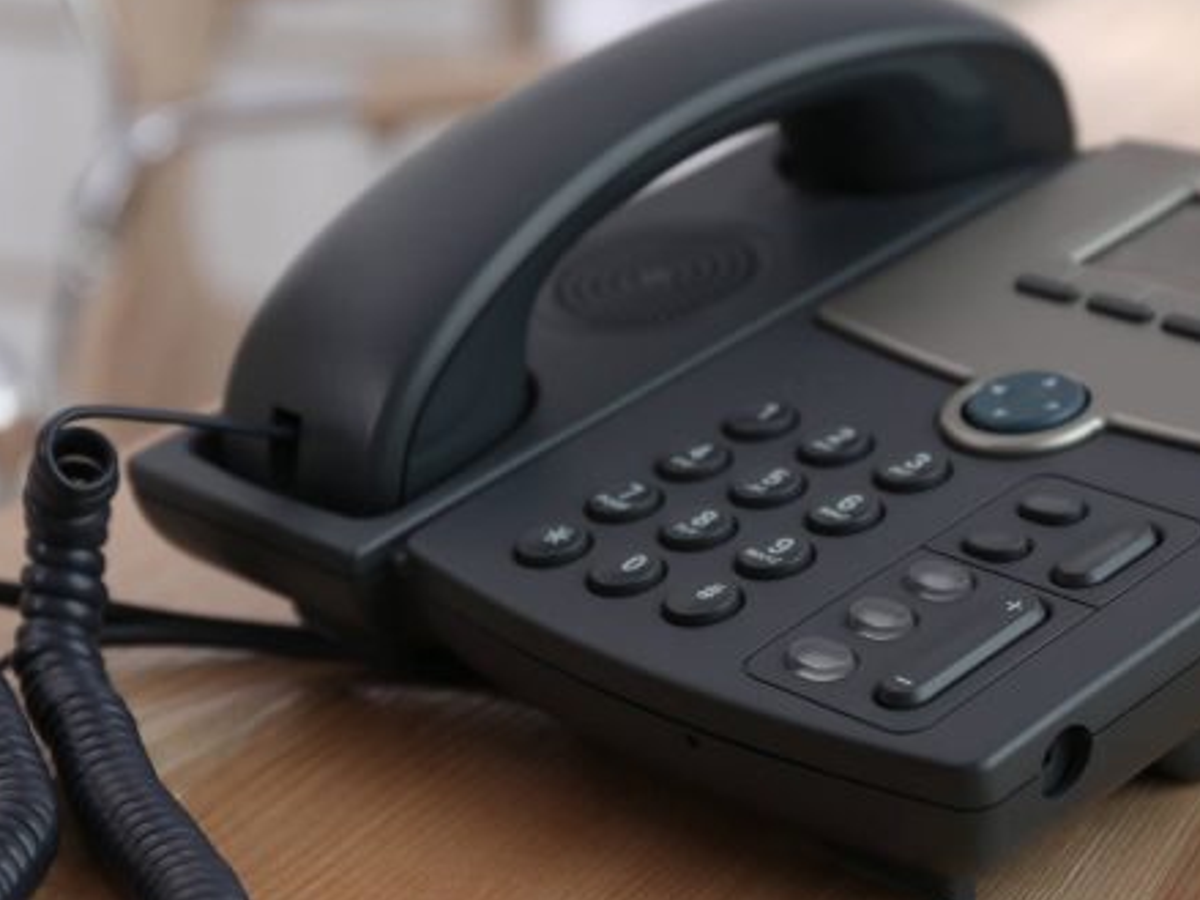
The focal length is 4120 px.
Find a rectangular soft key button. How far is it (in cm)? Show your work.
Position in the image: (960, 649)
Endpoints: (878, 704), (1037, 597)
Size in the image = √((1037 − 878)² + (704 − 597)²) = 192 px
Real size ≈ 2.8 cm
Distance from the camera = focal length × real size / size in the image = 4120 × 2.8 / 192 = 60.1 cm
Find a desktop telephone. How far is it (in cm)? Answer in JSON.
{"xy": [900, 430], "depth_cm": 66.1}
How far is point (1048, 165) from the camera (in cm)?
75.6
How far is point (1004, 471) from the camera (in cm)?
64.4
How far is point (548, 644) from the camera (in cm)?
62.2
